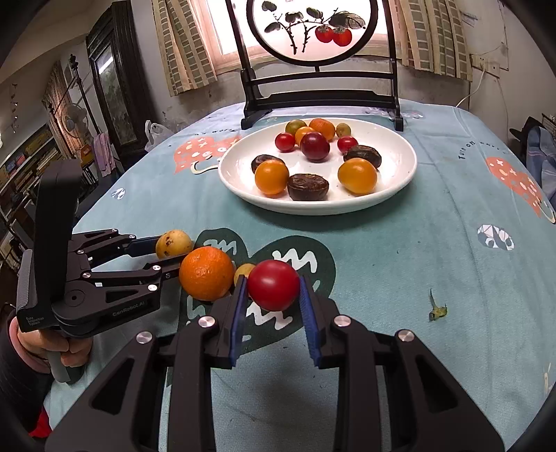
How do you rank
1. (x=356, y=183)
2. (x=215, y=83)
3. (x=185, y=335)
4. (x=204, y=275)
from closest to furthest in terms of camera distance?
(x=185, y=335)
(x=204, y=275)
(x=356, y=183)
(x=215, y=83)

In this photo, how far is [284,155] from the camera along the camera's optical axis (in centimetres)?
31.2

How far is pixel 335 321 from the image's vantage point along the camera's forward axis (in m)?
0.08

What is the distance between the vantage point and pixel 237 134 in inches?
16.39

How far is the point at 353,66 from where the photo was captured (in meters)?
0.76

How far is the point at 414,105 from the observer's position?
0.42 meters

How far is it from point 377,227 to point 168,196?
29.1cm

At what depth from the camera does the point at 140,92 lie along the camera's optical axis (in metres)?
1.08

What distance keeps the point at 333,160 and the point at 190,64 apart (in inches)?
45.97

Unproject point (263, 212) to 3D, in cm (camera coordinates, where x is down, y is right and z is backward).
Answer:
(-1.6, -1.3, -23.0)

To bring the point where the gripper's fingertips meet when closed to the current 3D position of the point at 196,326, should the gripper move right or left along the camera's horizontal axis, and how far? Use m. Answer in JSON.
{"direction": "left", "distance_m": 0.032}

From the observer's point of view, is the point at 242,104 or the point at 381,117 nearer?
the point at 381,117

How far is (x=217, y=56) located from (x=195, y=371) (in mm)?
1454

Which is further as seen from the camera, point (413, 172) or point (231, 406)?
point (413, 172)

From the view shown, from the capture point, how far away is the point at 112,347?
13.8cm

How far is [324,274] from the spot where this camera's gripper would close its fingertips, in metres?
0.05

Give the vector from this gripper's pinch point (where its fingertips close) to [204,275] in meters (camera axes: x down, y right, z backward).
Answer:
(-0.001, -0.053, -0.020)

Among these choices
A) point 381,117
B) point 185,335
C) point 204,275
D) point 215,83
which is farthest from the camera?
point 215,83

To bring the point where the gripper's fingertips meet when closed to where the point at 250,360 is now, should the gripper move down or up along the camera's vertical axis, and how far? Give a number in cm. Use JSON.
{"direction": "down", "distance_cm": 5.6}

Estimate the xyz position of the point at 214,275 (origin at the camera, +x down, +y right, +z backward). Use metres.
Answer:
(0.035, -0.045, -0.151)

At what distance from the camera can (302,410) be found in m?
0.10

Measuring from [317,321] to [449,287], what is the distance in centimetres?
13.0

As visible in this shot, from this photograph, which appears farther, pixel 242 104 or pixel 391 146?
pixel 242 104

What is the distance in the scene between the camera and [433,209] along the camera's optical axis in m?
0.18

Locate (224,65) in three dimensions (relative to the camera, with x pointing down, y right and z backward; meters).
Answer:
(-0.953, -0.300, -0.965)

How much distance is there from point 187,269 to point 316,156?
20.8cm

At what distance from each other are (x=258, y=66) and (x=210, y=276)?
1.19 meters
